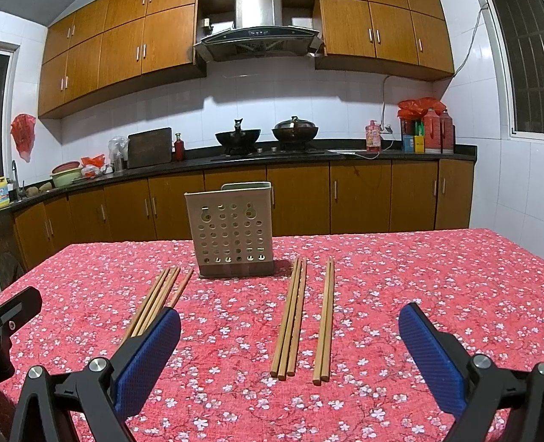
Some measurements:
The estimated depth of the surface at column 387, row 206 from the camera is 159 cm.
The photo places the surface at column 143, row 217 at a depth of 158 cm.
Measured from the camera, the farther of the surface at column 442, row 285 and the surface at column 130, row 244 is the surface at column 130, row 244.
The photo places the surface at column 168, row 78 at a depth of 174 cm.
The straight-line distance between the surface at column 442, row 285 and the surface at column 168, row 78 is 216 cm.
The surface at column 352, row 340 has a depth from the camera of 25 cm.
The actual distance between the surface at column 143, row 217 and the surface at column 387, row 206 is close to 160 cm.
